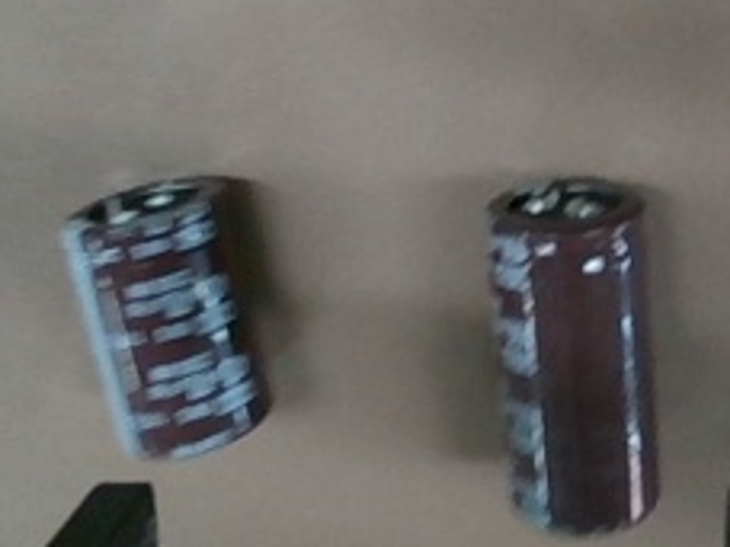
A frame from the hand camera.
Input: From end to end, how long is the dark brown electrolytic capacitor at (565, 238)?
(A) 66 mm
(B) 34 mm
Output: (A) 66 mm
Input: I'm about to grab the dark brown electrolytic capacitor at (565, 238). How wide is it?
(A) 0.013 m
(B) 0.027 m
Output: (B) 0.027 m
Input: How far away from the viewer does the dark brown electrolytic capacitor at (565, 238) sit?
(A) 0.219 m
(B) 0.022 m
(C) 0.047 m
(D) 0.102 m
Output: (A) 0.219 m
